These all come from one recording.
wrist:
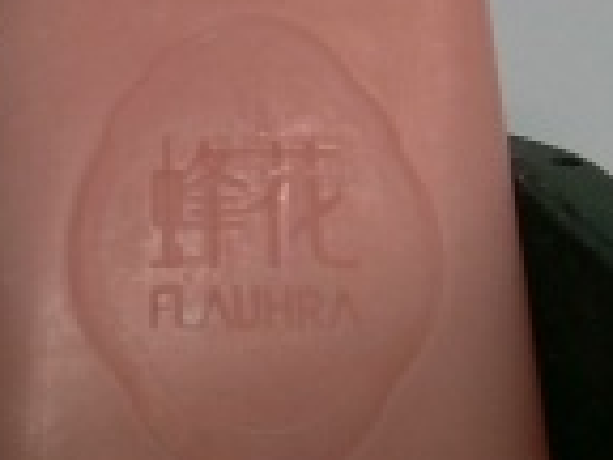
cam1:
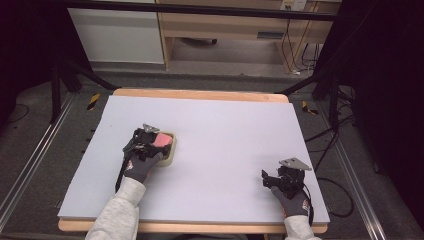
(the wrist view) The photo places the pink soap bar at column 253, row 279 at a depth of 3.0 inches.
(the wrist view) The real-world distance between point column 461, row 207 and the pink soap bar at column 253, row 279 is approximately 0.8 inches.
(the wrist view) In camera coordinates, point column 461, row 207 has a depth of 3.3 inches.
